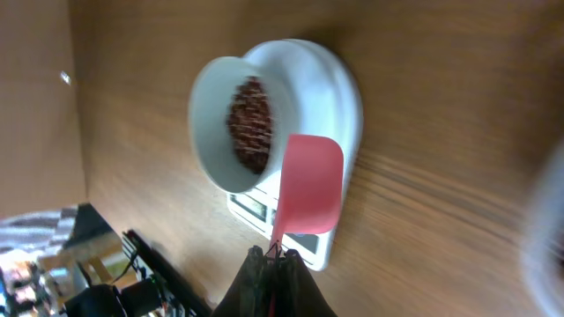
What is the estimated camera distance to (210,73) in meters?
0.27

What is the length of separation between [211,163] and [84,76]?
71.1 cm

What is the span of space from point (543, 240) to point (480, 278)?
0.05 m

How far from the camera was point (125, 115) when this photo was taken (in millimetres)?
625

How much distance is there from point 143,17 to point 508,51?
0.54 metres

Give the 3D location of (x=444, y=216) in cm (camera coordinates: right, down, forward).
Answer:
(13.0, 4.6, 22.4)

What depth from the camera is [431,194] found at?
22.8cm

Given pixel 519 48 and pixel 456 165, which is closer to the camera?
pixel 519 48

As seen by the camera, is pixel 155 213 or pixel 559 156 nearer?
pixel 559 156

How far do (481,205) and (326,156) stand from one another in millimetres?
157

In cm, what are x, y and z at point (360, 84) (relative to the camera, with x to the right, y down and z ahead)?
(7.2, -6.5, 25.5)

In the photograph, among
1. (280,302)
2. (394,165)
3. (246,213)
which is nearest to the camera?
(280,302)

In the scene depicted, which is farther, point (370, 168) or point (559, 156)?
point (370, 168)

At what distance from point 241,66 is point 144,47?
358mm

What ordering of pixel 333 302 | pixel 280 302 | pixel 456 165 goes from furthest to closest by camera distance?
pixel 333 302 → pixel 456 165 → pixel 280 302

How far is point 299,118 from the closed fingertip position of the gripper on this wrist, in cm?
17.3

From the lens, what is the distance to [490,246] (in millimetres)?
206

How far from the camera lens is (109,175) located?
0.76 m

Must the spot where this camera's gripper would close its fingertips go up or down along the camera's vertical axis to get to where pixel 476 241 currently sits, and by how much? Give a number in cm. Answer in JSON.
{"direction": "down", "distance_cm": 2.7}

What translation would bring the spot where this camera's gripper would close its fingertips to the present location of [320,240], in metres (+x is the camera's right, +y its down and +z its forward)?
(0.041, 0.048, 0.192)

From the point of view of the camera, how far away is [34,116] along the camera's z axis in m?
0.78

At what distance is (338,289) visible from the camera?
0.30m

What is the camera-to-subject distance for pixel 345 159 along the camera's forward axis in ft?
0.83

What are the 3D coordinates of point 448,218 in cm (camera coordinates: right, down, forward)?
(13.2, 4.8, 22.2)

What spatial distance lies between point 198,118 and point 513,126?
261 mm

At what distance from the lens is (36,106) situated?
0.78m

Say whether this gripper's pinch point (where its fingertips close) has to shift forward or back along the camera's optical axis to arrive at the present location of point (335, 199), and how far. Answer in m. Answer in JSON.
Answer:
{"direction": "forward", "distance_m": 0.022}
